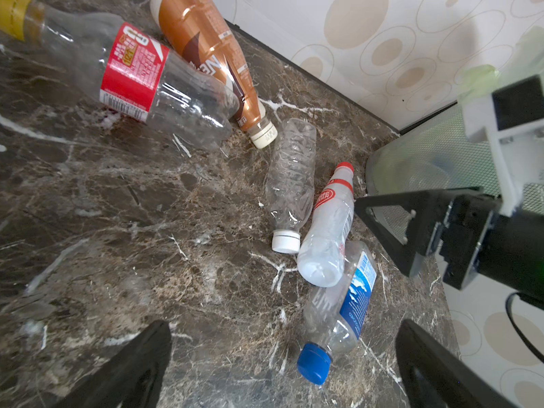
Q1. How far does pixel <392, 117> lie from the point of view of this shot in cm?
A1. 64.0

Q2. How far does pixel <219, 384> lie from the point of view of this shot in cm?
A2. 19.9

Q3. How far does pixel <257, 139> lie from the point of view of this shot in cm?
A3. 27.2

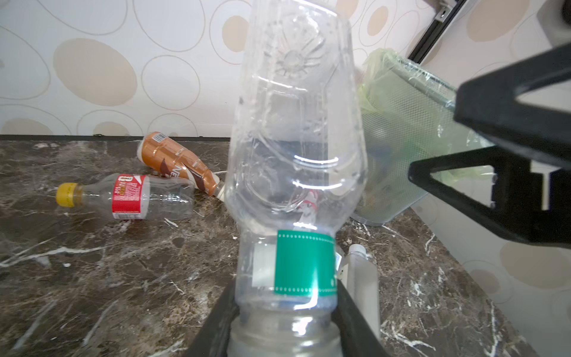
Q4. How far does pixel <97, 177> lie from the point of view of this shot in cm?
A4. 32.6

Q5. How far does pixel <223, 60> lie from the point of view of this shot in cm?
A5. 41.3

Q6. How far does pixel <58, 271> lie from the point of view of this shot in cm?
A6. 23.7

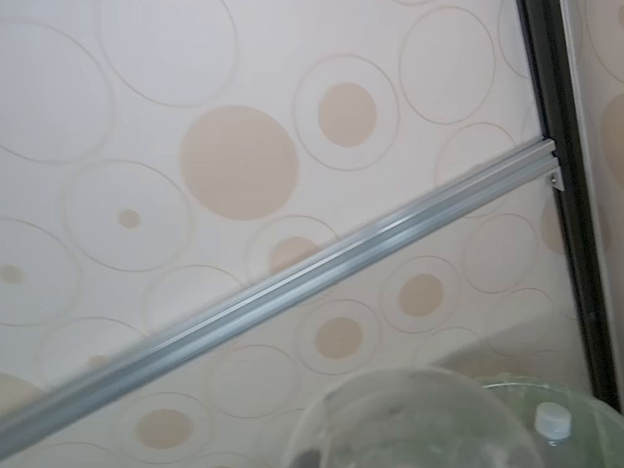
Q7. How far does pixel <41, 66> lie from the point of view of this shot in cm?
A7. 39.6

Q8. How far does pixel <295, 110> lie from the point of view of this shot in cm?
A8. 41.2

Q9. How far does pixel <427, 61> lie from the point of view of this shot in cm?
A9. 39.8

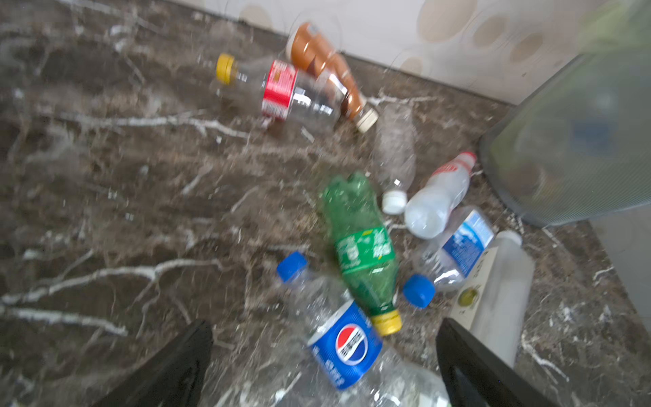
Q10. How far does pixel <534, 196> lie from the point of view of this shot in cm?
A10. 38.3

Q11. How far does pixel <71, 348> lie from the point of view of this shot in cm?
A11. 17.7

Q12. How far does pixel <190, 318> lie from the point of view of this shot in cm?
A12. 20.7

